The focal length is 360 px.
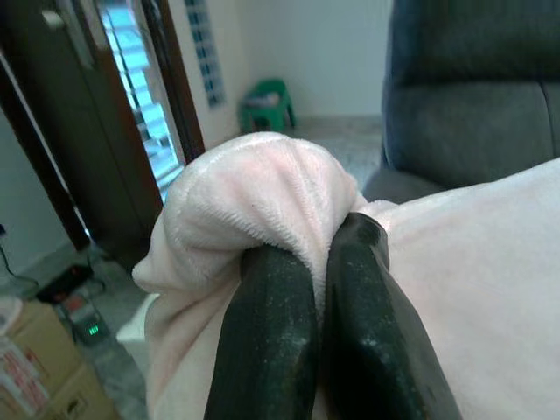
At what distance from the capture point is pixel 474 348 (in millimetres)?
82

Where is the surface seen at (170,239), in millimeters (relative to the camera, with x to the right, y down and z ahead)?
(-27, 7, 85)

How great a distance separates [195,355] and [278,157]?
7.0 centimetres

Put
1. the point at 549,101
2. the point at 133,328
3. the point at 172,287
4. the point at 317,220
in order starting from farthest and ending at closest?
the point at 133,328
the point at 549,101
the point at 172,287
the point at 317,220

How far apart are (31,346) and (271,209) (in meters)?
0.852

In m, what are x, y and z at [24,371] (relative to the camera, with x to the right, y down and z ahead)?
(-0.505, 0.317, 0.689)

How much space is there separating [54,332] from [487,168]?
0.930 metres

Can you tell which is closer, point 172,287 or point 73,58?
point 172,287

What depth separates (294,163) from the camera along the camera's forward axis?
7.6 centimetres

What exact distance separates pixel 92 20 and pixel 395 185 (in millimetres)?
720

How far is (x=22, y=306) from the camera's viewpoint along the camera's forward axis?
2.419ft

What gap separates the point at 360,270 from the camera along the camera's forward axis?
0.064 meters

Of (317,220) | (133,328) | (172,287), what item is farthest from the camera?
(133,328)

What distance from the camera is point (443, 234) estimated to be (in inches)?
4.03

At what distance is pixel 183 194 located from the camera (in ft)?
0.260

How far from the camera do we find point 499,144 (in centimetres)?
62.3

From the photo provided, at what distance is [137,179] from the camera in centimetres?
88.7

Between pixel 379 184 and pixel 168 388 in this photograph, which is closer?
pixel 168 388

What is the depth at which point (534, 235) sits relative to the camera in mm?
99

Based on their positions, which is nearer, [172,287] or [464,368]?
[464,368]

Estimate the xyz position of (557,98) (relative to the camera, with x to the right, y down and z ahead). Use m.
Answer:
(0.477, -0.193, 0.602)

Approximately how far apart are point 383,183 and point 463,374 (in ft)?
2.204

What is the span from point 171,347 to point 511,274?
0.103 metres
